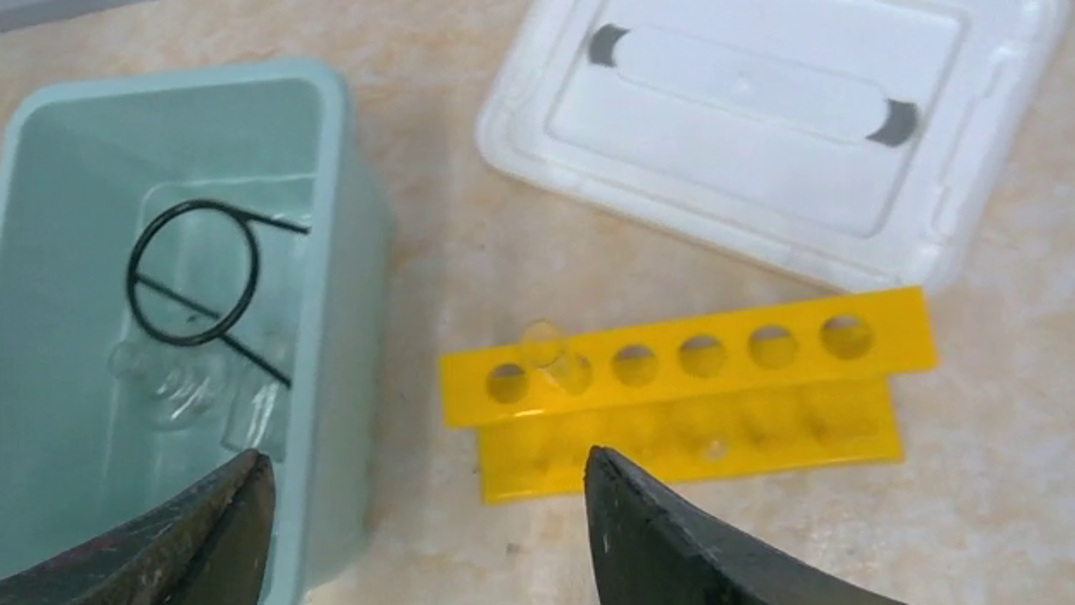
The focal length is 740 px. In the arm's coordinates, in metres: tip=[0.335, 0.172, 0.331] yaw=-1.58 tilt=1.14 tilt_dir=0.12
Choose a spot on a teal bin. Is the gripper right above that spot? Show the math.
Teal bin: at (234, 134)
Where the gripper would land: (587, 522)
Offset right in the image ≈ -0.182 m
Offset up in the image ≈ 0.219 m
Image right, in the arm's axes = (cos(yaw), sin(yaw)) = (cos(-1.58), sin(-1.58)) = (-0.009, -1.000)
Image up, in the arm's axes = (-sin(yaw), cos(yaw)) = (1.000, -0.009)
Move = offset right × image right + offset up × image up = -0.182 × (-0.009, -1.000) + 0.219 × (1.000, -0.009) = (0.221, 0.180) m
Goal = tip + move = (0.335, 0.172) + (0.221, 0.180) = (0.556, 0.352) m
Length of the move = √(0.221² + 0.180²) = 0.285 m
Lined up (within 0.02 m)? 0.285 ≥ 0.02, so no
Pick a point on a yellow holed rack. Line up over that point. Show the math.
Yellow holed rack: at (592, 383)
Where the gripper would land: (587, 522)
Offset right in the image ≈ 0.015 m
Offset up in the image ≈ 0.063 m
Image right, in the arm's axes = (cos(yaw), sin(yaw)) = (cos(-1.58), sin(-1.58)) = (-0.009, -1.000)
Image up, in the arm's axes = (-sin(yaw), cos(yaw)) = (1.000, -0.009)
Move = offset right × image right + offset up × image up = 0.015 × (-0.009, -1.000) + 0.063 × (1.000, -0.009) = (0.063, -0.016) m
Goal = tip + move = (0.335, 0.172) + (0.063, -0.016) = (0.398, 0.156) m
Length of the move = √(0.063² + (-0.016)²) = 0.065 m
Lined up before the move (within 0.02 m)? 0.065 ≥ 0.02, so no
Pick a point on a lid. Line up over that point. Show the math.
Lid: at (765, 95)
Where the gripper would land: (587, 522)
Offset right in the image ≈ 0.124 m
Offset up in the image ≈ 0.255 m
Image right, in the arm's axes = (cos(yaw), sin(yaw)) = (cos(-1.58), sin(-1.58)) = (-0.009, -1.000)
Image up, in the arm's axes = (-sin(yaw), cos(yaw)) = (1.000, -0.009)
Move = offset right × image right + offset up × image up = 0.124 × (-0.009, -1.000) + 0.255 × (1.000, -0.009) = (0.254, -0.126) m
Goal = tip + move = (0.335, 0.172) + (0.254, -0.126) = (0.589, 0.046) m
Length of the move = √(0.254² + (-0.126)²) = 0.284 m
Lined up before the move (within 0.02 m)? 0.284 ≥ 0.02, so no
